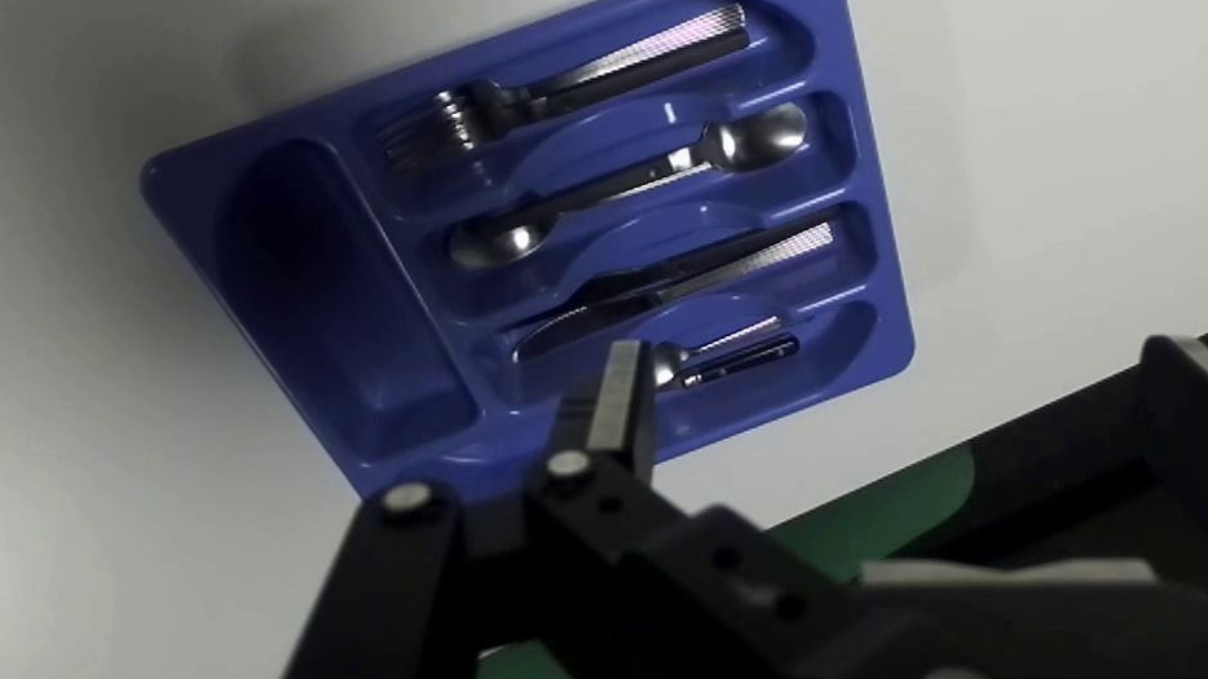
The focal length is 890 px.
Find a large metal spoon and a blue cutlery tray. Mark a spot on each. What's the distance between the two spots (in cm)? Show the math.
Large metal spoon: pixel (741, 145), depth ≈ 49.7 cm
Blue cutlery tray: pixel (386, 326), depth ≈ 50.8 cm
Offset in the image plane ≈ 22.8 cm
Depth offset = 50.8 - 49.7 = 1.1 cm
Straight-line distance = sqrt(offset in the image plane^2 + depth offset^2) = sqrt(22.8^2 + 1.1^2) = 22.8 cm
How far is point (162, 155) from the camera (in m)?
0.405
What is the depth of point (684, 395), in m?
0.576
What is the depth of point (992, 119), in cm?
53.7
